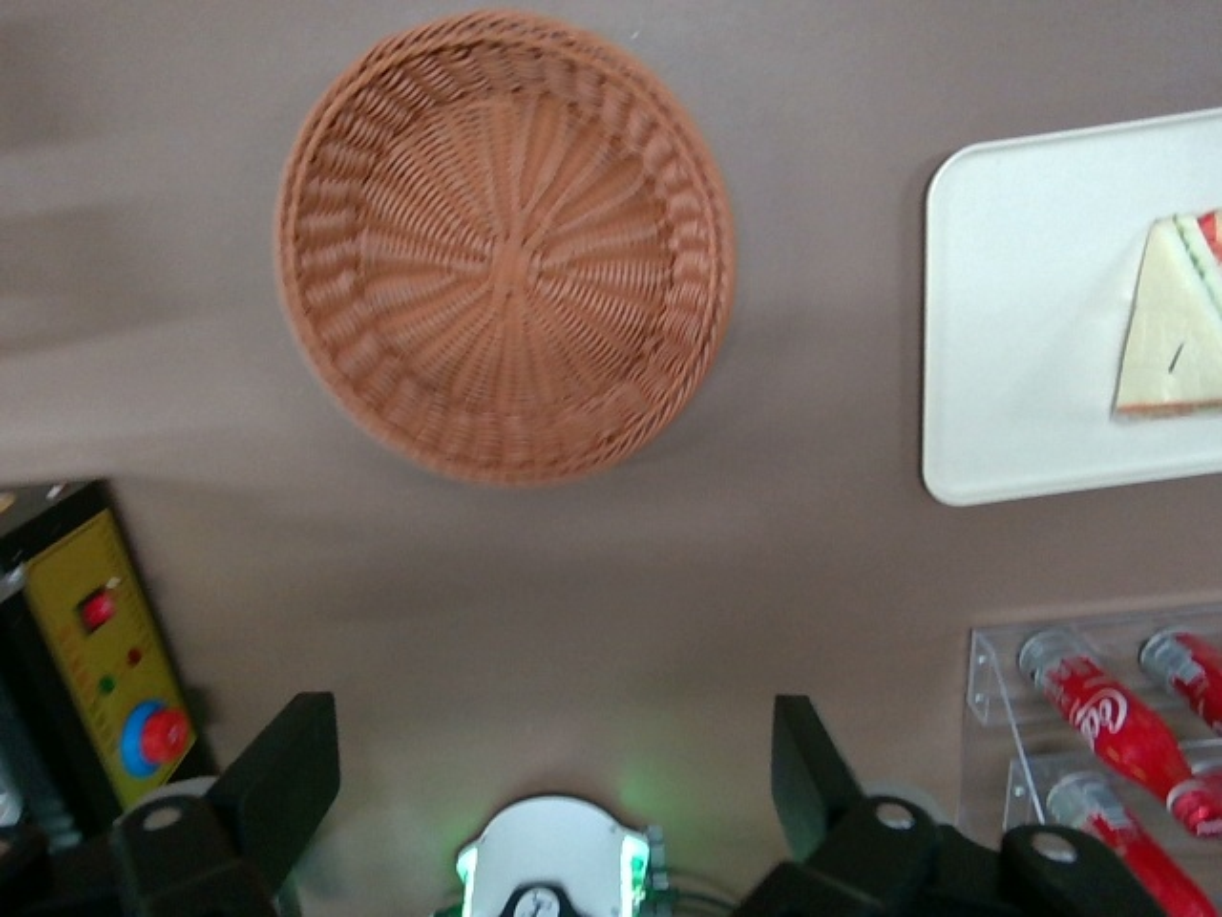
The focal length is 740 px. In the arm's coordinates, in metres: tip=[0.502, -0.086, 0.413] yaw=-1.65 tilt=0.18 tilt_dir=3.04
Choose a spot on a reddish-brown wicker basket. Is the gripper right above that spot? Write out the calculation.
Reddish-brown wicker basket: pixel (506, 243)
Going straight down, the gripper lands at: (597, 354)
Gap right in the image ≈ -0.059 m
Gap up in the image ≈ 0.078 m
Image right, in the arm's axes = (cos(yaw), sin(yaw)) = (cos(-1.65), sin(-1.65)) = (-0.079, -0.997)
Image up, in the arm's axes = (-sin(yaw), cos(yaw)) = (0.997, -0.079)
Move = gap right × image right + gap up × image up = -0.059 × (-0.079, -0.997) + 0.078 × (0.997, -0.079) = (0.082, 0.053) m
Goal = tip + move = (0.502, -0.086) + (0.082, 0.053) = (0.584, -0.033) m
Length of the move = √(0.082² + 0.053²) = 0.098 m
Lined up (within 0.02 m)? 0.098 ≥ 0.02, so no
